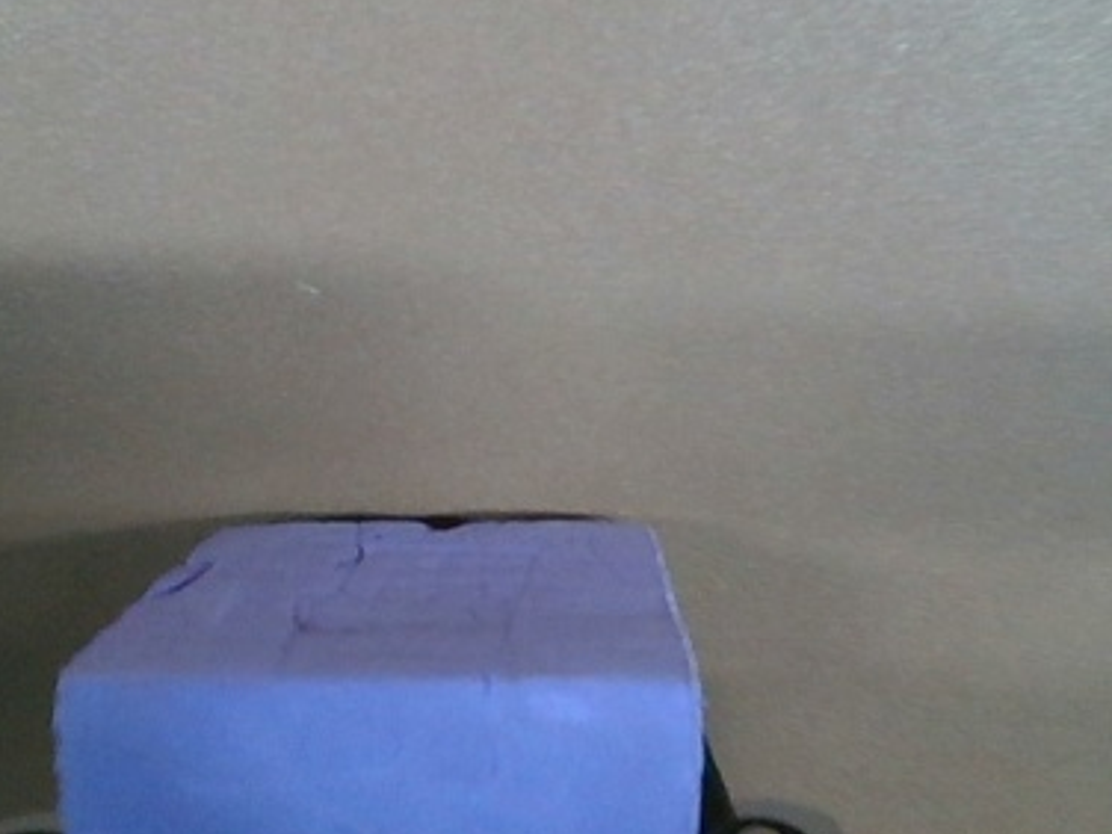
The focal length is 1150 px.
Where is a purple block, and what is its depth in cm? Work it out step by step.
Location: (385, 764)
Edges: (60, 768), (699, 768)
Span in the image = 699 - 60 = 639 px
Actual span ≈ 5.9 cm
Depth = focal length × actual span / span in the image = 1150 × 5.9 / 639 = 10.6 cm
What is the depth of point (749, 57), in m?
0.163
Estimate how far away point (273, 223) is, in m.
0.166
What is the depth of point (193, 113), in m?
0.165
